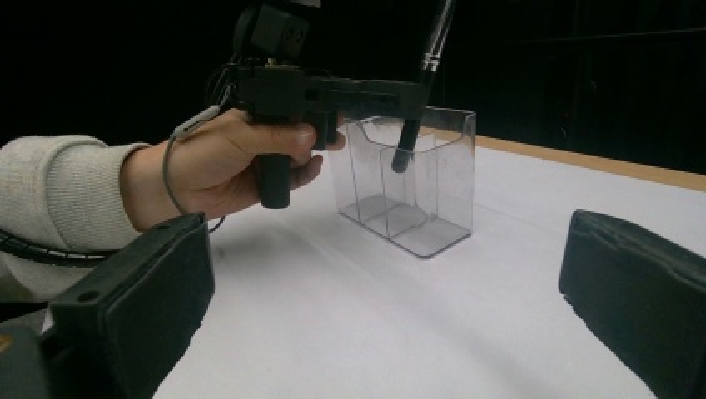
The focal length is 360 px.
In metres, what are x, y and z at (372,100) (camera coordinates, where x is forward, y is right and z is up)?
(0.242, 0.013, 0.066)

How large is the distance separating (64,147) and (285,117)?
16.2 cm

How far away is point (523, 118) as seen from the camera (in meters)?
1.320

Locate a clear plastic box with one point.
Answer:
(425, 192)

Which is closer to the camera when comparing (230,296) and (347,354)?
(347,354)

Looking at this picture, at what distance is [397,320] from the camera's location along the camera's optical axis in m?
0.222

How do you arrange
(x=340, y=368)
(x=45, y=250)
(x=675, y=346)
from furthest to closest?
(x=45, y=250) > (x=340, y=368) > (x=675, y=346)

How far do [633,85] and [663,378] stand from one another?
1468mm

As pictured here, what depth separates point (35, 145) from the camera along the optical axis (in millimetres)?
255

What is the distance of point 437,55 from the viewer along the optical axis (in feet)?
0.782

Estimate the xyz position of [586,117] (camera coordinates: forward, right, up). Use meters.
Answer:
(1.250, 0.816, 0.286)

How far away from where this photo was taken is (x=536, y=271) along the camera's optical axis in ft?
0.813

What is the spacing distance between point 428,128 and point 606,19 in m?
1.370

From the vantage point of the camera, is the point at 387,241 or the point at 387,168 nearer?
the point at 387,168

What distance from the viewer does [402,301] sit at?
23.6cm

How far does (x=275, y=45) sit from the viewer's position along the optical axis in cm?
24.6

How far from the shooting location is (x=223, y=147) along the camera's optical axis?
253 millimetres

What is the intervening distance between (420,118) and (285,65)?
0.329ft
